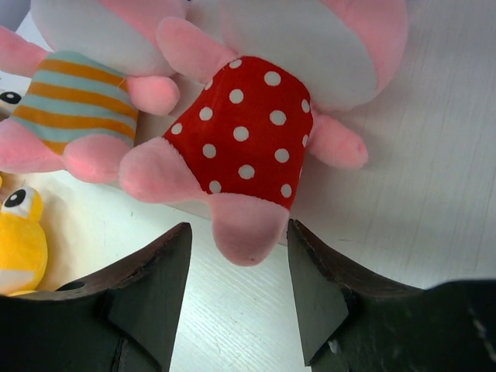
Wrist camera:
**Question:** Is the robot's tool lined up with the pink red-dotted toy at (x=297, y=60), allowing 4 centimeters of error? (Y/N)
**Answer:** N

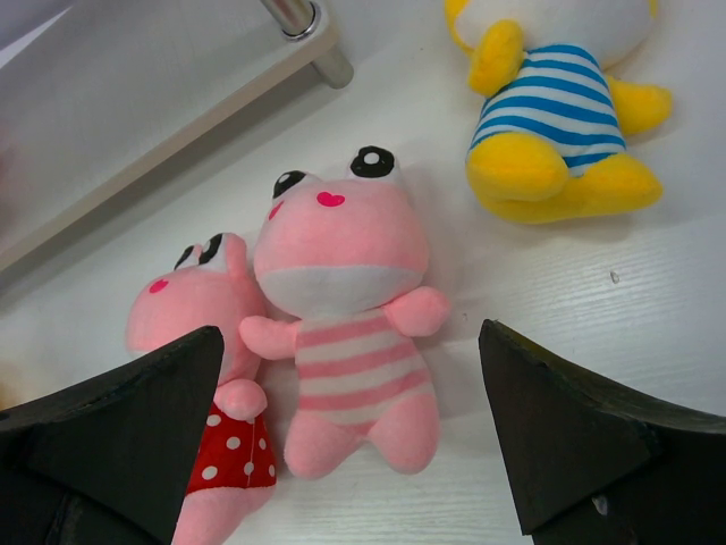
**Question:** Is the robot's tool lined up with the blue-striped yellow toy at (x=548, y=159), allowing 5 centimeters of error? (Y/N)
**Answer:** N

